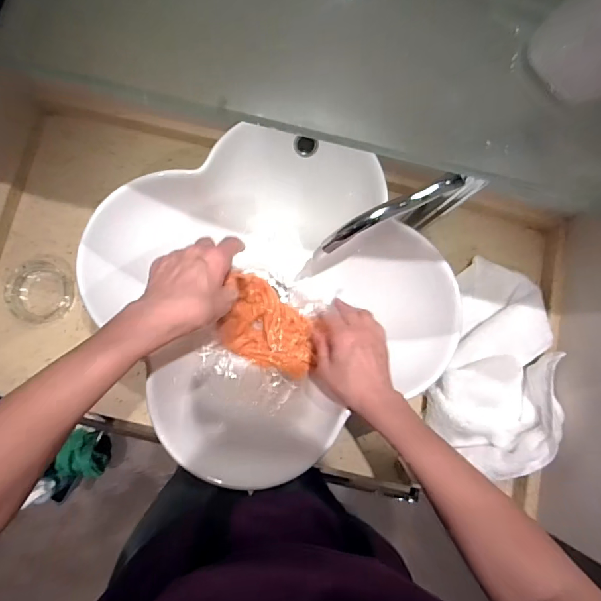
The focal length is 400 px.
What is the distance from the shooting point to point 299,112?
48.5 cm

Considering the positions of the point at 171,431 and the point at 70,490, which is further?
the point at 70,490

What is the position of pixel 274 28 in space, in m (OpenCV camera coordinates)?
(-0.029, -0.295, 0.431)

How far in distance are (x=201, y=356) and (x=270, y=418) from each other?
0.138 m

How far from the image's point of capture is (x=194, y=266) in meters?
0.393

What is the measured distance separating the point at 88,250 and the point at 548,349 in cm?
72.4

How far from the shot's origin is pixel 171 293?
368 millimetres

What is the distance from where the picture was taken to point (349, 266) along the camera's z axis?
637mm

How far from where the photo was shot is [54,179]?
0.707 metres

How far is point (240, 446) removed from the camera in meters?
0.530

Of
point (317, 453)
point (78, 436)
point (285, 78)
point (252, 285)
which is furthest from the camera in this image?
point (78, 436)

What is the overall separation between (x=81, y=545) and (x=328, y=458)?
101.8 centimetres

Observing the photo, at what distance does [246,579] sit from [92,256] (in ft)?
1.399

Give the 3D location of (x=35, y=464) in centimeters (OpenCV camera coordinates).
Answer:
(-20.2, 12.4, 29.2)

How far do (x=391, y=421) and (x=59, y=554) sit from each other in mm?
1268

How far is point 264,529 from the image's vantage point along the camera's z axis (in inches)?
15.19

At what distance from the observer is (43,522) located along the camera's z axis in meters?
1.157

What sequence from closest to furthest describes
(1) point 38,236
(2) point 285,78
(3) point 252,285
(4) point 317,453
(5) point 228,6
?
(5) point 228,6
(2) point 285,78
(4) point 317,453
(3) point 252,285
(1) point 38,236

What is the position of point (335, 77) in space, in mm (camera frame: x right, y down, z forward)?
(39, -253, 457)

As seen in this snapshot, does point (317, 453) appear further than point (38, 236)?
No

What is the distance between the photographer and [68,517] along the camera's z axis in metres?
1.202

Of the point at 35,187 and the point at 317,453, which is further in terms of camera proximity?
the point at 35,187

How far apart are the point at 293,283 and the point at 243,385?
18.4cm
